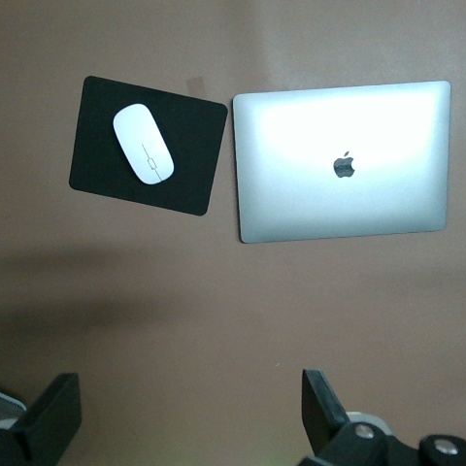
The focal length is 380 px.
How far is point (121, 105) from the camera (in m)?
0.53
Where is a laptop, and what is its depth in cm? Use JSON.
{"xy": [342, 162], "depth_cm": 53.6}
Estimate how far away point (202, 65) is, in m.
0.52
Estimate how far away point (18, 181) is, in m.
0.55
